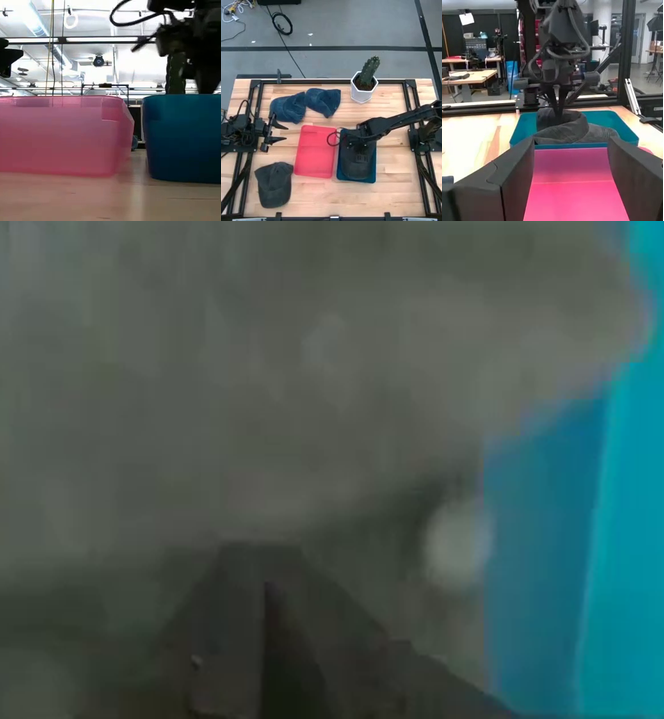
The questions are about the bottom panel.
Operator: How far is the dark grey hat at (101, 397) located from the surface at (398, 594) in cm? Answer in a sentence.
Robot: The actual distance between the dark grey hat at (101, 397) and the surface at (398, 594) is close to 6.7 centimeters.
Operator: Based on this photo, what's the distance between the surface at (317, 393) and the surface at (78, 381) in cm? Answer in a sentence.
Robot: Going straight from the surface at (317, 393) to the surface at (78, 381) covers 4.3 centimeters.
Operator: What's the camera depth reading for the dark grey hat at (101, 397) in cm? Answer in a sentence.
Robot: Measured from the camera, the dark grey hat at (101, 397) is 12.7 centimeters away.
Operator: Looking at this photo, what's the depth of the surface at (476, 391) in cm? Answer in a sentence.
Robot: The distance from the camera to the surface at (476, 391) is 14.1 centimeters.
Operator: Give me the range from the camera to the surface at (478, 703). Answer in cm. Answer in a sentence.
Robot: The estimated depth of the surface at (478, 703) from the camera is 6.7 centimeters.
Operator: Less than 20 centimeters from the camera: is that where the surface at (272, 226) is?
Robot: Yes.
Operator: Report the depth value at the surface at (317, 393). Answer in cm. Answer in a sentence.
Robot: The z-distance from the camera to the surface at (317, 393) is 13.5 centimeters.
Operator: The surface at (78, 381) and the surface at (398, 594): which is further from the camera? Answer in a sentence.
Robot: Between the surface at (78, 381) and the surface at (398, 594), the one lying at greater depth is the surface at (398, 594).
